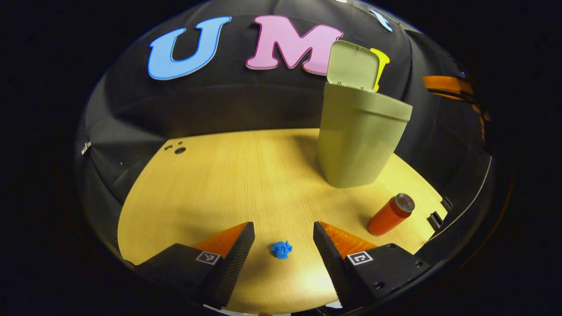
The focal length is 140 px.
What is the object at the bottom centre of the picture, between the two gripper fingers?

A small blue crumpled item

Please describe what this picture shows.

A gripper with two fingers is held over a wooden table bearing a small blue crumpled item, a red cylindrical container and a pale green bin, with large colourful letters on the dark backdrop behind.

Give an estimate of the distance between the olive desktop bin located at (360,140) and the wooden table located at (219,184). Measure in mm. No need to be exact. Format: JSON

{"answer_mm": 353}

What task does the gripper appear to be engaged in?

Tidying up small items

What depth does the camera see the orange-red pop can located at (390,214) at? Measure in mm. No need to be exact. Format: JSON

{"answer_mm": 176}

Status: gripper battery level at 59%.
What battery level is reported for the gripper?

The reported gripper battery level is 59%.

